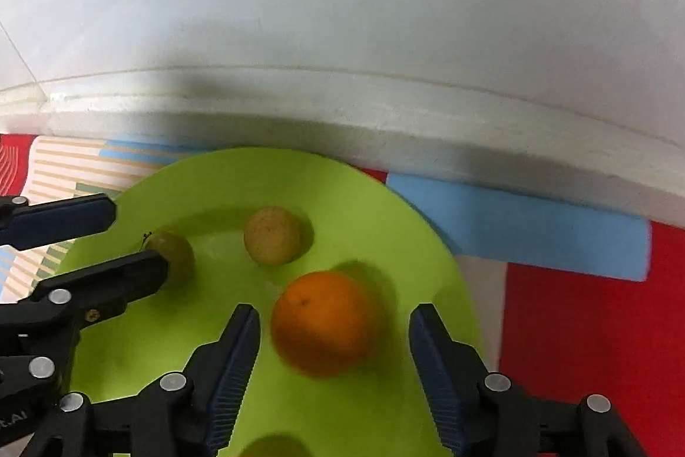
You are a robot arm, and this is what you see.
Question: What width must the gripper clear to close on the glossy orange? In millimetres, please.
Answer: around 41 mm

